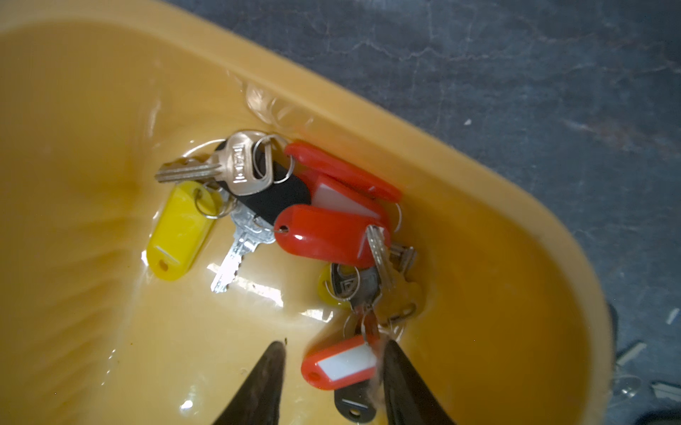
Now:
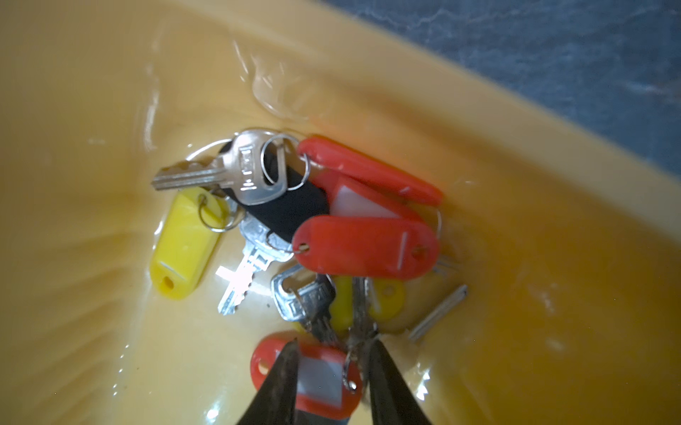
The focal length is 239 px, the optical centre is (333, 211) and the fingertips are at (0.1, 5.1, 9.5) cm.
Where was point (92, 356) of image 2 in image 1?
[88, 331]
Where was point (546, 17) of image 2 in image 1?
[509, 63]
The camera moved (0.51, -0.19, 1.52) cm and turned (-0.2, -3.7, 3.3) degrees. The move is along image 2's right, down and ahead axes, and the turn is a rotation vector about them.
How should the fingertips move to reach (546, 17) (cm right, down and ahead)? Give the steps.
Match in image 1: (509, 63)
Lens distortion: small
With the camera's turn undone = (509, 63) rotated by (0.2, 3.7, -3.3) degrees = (525, 43)
Disparity in y = 43 - 17 = 26 px
Pixels from centre = 43 - 211 = -168 px
Depth = (focal length · move down - pixels from centre · move ahead) / disparity = (239 · (-0.19) - (-168) · 1.52) / 26 = (-45.41 - (-255.36)) / 26 = 209.95 / 26 = 8.1 cm
Right of the camera ≈ 7.2 cm
Down from the camera ≈ -6.1 cm
From the fingertips = (right, down, depth) - fingertips = (7.2, -6.1, 8.1) - (0.1, 5.1, 9.5) = (7.1, -11.2, -1.4) cm
Is that point where the fingertips would close? no
